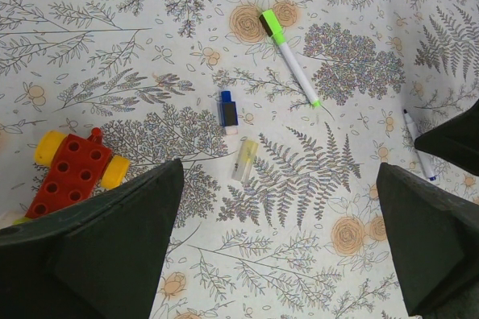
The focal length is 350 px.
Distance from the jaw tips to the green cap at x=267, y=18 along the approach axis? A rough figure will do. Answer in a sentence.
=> Only counting the approach direction, the green cap at x=267, y=18 is forward of the fingertip plane by 0.22 meters.
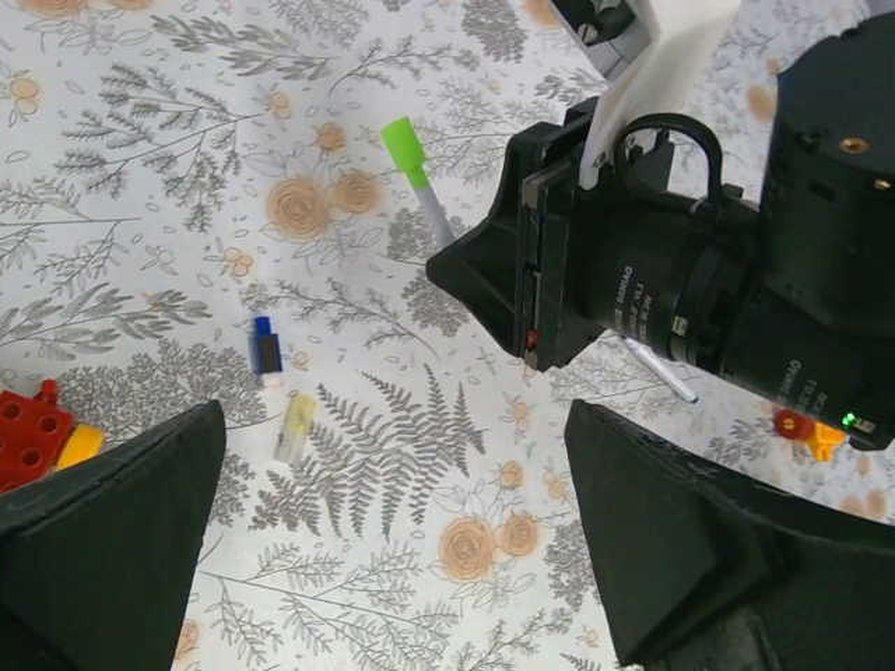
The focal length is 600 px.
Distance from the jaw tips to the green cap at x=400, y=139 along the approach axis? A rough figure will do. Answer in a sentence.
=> Only counting the approach direction, the green cap at x=400, y=139 is forward of the fingertip plane by 0.18 meters.
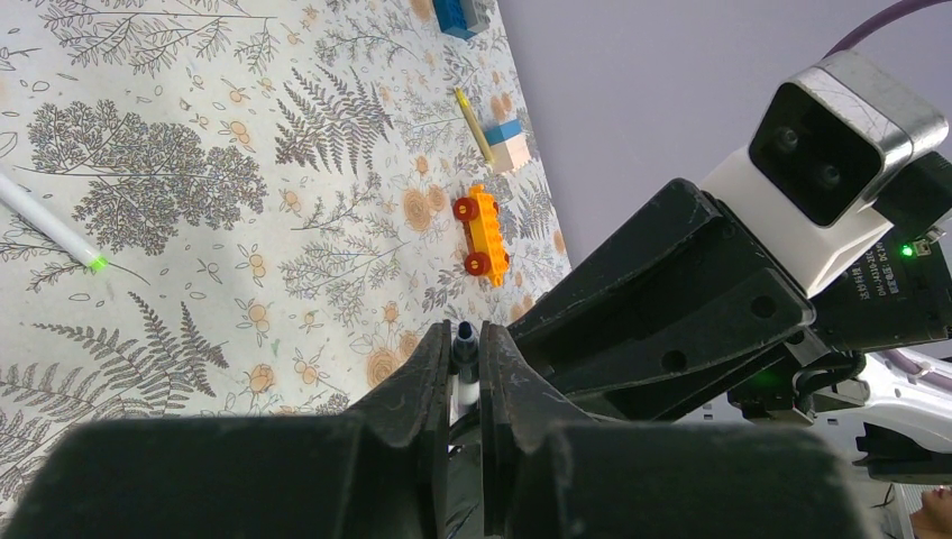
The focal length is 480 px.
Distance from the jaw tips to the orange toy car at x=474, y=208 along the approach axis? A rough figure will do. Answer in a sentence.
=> Only counting the approach direction, the orange toy car at x=474, y=208 is forward of the fingertip plane by 0.33 meters.
